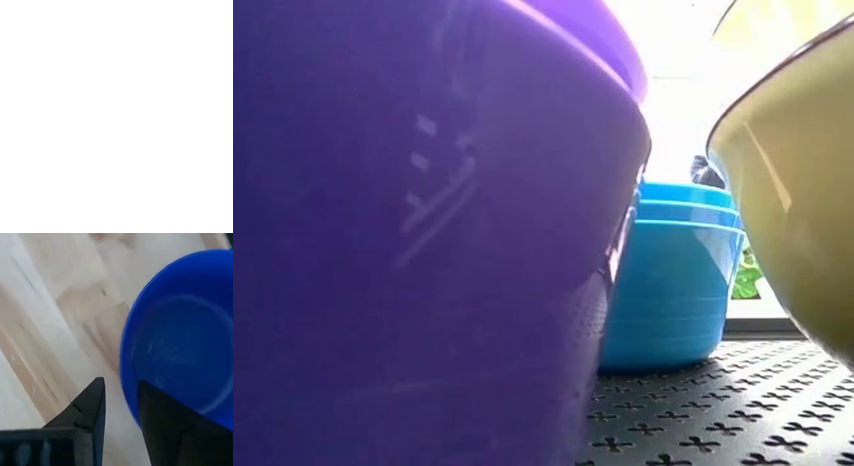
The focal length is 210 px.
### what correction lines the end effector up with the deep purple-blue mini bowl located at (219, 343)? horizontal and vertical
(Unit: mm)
77 millimeters to the right / 7 millimeters up.

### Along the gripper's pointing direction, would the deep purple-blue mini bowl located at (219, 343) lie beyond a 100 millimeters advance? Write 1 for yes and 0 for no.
0

